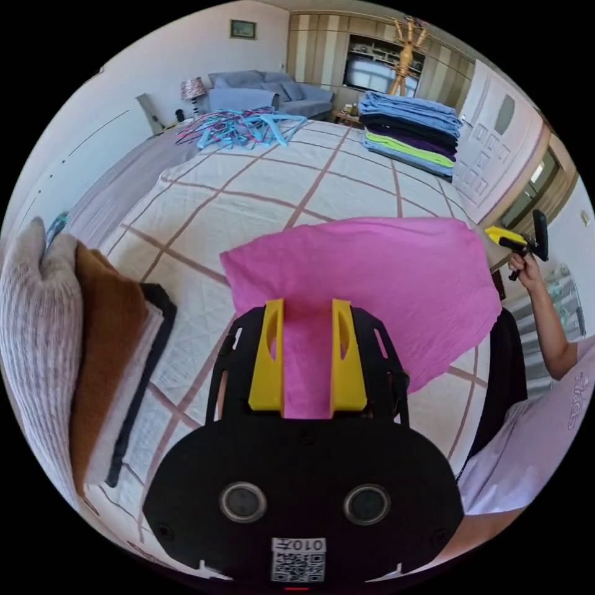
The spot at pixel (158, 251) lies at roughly 26.0 cm from the camera.
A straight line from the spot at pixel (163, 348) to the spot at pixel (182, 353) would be 3.2 cm long.
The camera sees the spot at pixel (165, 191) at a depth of 33.8 cm.
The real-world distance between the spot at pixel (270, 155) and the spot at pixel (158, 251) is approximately 42.2 cm.
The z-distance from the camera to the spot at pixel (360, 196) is 34.2 cm.
